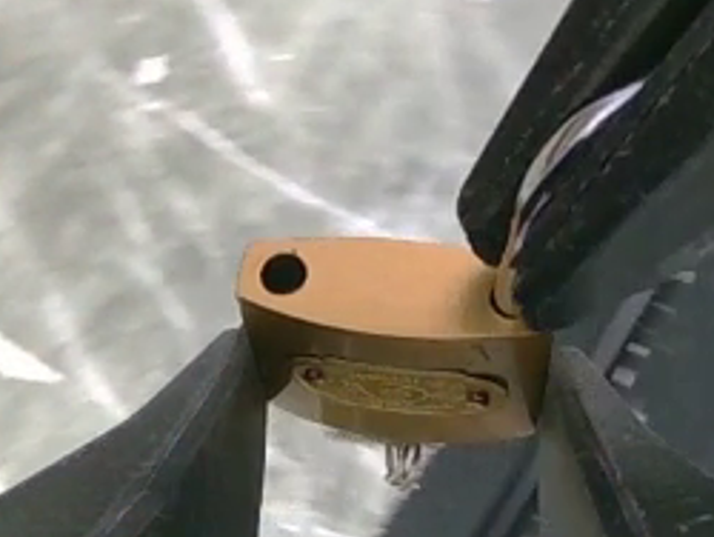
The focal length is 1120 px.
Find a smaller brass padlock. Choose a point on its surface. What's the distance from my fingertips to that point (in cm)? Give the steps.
Where the fingertips would meet: at (411, 366), depth ≈ 14.9 cm
Smaller brass padlock: at (381, 338), depth ≈ 12.8 cm
Forward = object depth − fingertip depth = 12.8 − 14.9 = -2.1 cm
Right of the fingertips ≈ -0.3 cm
Down from the fingertips ≈ -0.6 cm
Straight-line distance = √(forward² + right² + down²) = √((-2.1)² + (-0.3)² + (-0.6)²) = 2.2 cm
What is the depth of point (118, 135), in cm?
31.2
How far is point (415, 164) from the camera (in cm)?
34.7
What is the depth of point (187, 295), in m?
0.316
